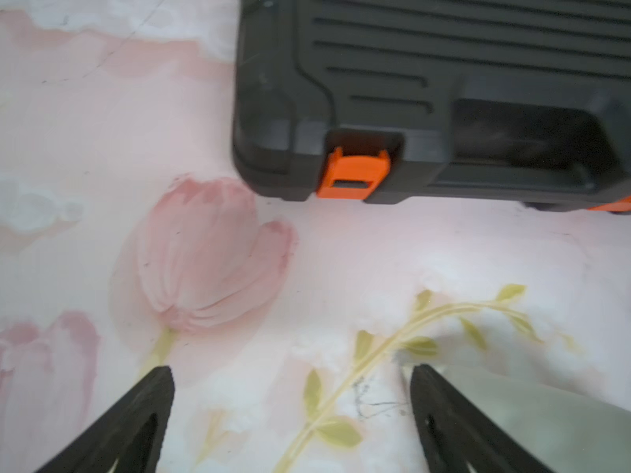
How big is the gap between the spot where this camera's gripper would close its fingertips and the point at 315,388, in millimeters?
96

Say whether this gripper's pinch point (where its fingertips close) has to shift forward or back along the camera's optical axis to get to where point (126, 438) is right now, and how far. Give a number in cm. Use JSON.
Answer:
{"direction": "back", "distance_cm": 2.8}

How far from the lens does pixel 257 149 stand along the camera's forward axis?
0.466 feet

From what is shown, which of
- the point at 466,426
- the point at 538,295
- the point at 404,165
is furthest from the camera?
the point at 538,295

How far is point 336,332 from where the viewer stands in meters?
0.192

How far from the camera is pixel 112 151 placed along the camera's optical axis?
0.191m

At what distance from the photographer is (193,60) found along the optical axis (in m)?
0.224

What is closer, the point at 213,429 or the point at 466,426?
the point at 466,426

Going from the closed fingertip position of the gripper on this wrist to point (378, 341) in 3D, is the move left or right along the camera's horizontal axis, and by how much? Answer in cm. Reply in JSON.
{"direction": "right", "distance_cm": 5.2}

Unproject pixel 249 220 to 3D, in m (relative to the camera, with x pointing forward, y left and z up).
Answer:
(0.199, 0.051, 0.012)

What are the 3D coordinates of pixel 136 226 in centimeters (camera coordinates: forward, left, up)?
(18.1, 13.1, 0.7)

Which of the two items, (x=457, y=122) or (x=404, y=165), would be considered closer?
(x=404, y=165)

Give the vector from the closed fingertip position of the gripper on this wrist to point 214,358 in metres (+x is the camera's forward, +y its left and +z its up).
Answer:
(0.076, 0.058, -0.027)

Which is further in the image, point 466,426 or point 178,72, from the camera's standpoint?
point 178,72

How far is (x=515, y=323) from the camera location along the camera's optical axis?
0.729 feet

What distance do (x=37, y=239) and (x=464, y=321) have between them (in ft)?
1.026

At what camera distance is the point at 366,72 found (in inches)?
6.12

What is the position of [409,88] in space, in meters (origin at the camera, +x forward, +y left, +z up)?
(0.157, -0.054, 0.080)

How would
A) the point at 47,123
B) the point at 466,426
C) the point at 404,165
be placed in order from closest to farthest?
the point at 466,426, the point at 404,165, the point at 47,123

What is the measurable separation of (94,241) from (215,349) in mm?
111

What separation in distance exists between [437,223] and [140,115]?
259 mm

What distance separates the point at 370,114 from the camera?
14.7 centimetres

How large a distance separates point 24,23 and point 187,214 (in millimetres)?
223

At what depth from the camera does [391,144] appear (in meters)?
0.155

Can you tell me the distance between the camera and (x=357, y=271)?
207 millimetres

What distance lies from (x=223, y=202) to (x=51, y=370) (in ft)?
0.477
